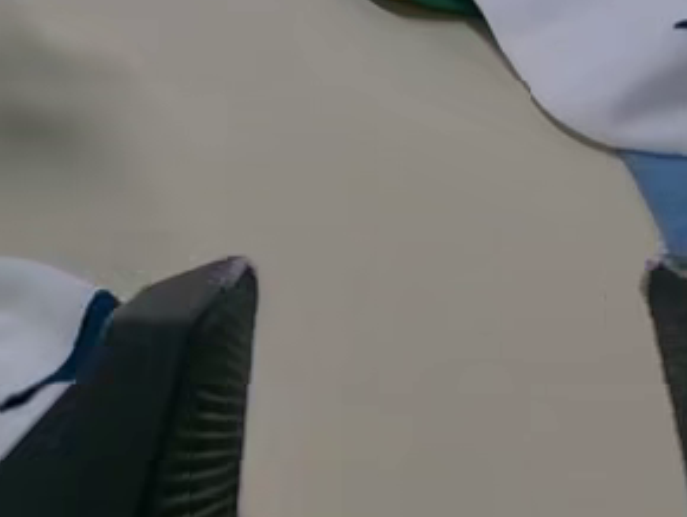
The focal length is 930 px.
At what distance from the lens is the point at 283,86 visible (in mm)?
331

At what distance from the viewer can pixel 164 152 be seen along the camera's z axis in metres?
0.302

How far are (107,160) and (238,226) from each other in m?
0.055

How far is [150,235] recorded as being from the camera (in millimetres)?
273

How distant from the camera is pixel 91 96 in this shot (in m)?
0.326

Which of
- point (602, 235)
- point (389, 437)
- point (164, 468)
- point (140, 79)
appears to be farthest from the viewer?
point (140, 79)

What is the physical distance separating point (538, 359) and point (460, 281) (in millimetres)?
33

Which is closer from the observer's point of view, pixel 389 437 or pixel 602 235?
pixel 389 437

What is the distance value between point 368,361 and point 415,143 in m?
0.096

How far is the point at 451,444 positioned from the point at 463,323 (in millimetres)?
39

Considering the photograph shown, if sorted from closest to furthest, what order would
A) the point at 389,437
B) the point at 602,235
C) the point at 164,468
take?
the point at 164,468
the point at 389,437
the point at 602,235

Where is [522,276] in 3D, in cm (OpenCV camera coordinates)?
(5.1, 0.5, 26.3)

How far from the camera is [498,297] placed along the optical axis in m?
0.256

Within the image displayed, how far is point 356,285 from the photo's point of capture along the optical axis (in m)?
0.259

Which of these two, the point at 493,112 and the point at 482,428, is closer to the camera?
the point at 482,428

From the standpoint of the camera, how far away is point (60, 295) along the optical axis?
0.251 meters

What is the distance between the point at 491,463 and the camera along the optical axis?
21.8 centimetres

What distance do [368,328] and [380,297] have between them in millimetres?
12

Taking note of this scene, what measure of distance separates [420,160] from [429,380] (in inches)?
3.60

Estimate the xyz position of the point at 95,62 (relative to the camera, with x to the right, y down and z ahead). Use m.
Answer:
(-0.091, -0.072, 0.341)

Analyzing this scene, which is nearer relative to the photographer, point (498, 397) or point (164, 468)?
point (164, 468)

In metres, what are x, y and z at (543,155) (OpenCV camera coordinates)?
(0.067, -0.034, 0.305)

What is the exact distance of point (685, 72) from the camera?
29.6cm
